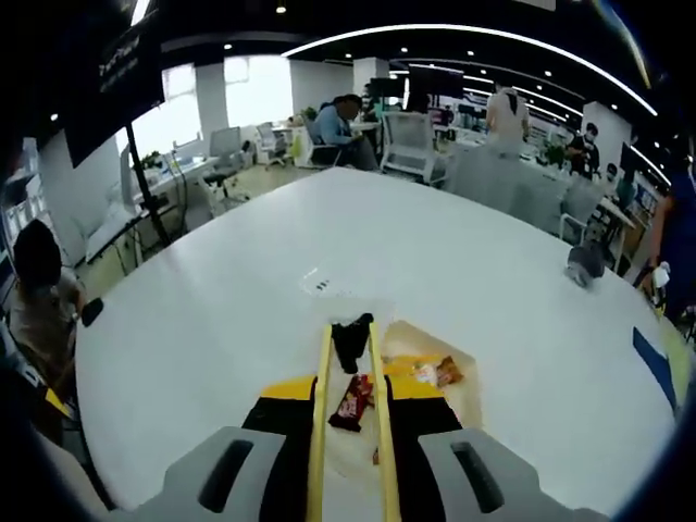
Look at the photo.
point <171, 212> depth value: 267.0 centimetres.
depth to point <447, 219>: 58.6 centimetres.
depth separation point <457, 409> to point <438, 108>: 176.1 centimetres.
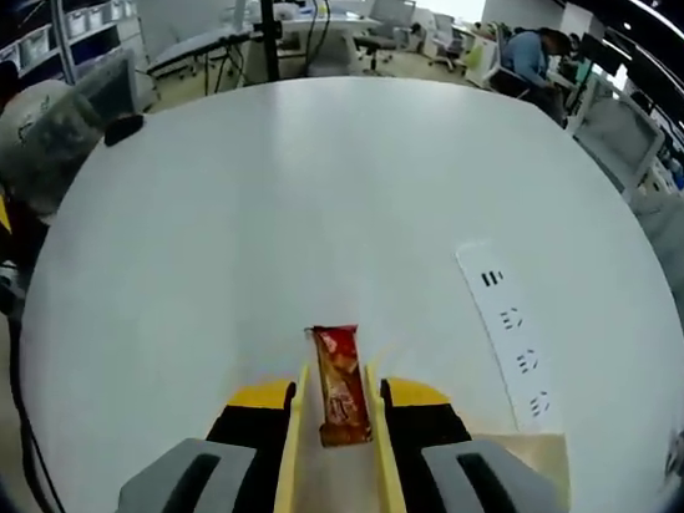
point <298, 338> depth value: 18.2 centimetres.
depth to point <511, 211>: 26.7 centimetres.
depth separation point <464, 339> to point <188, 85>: 225.7 centimetres.
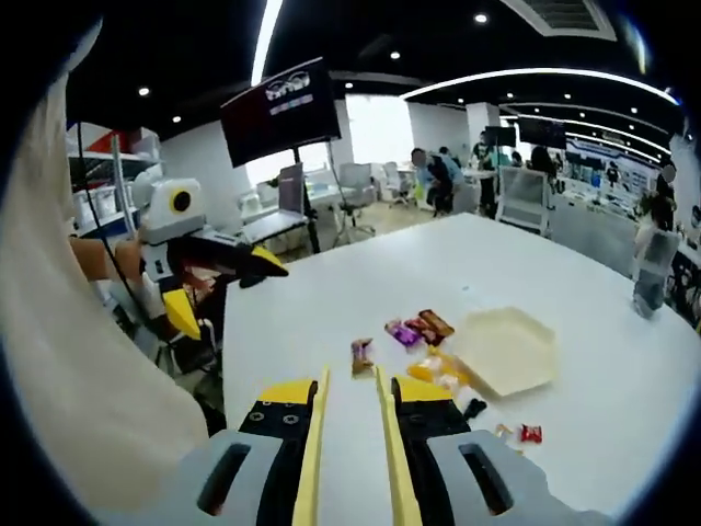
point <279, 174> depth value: 109.3 centimetres.
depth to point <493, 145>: 295.6 centimetres.
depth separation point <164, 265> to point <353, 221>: 290.5 centimetres.
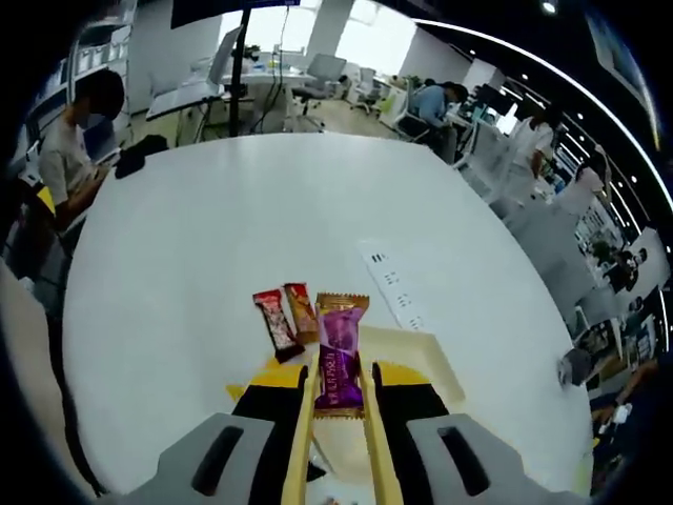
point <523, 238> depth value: 64.1 centimetres.
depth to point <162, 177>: 35.6 centimetres.
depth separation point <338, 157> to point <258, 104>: 142.9 centimetres.
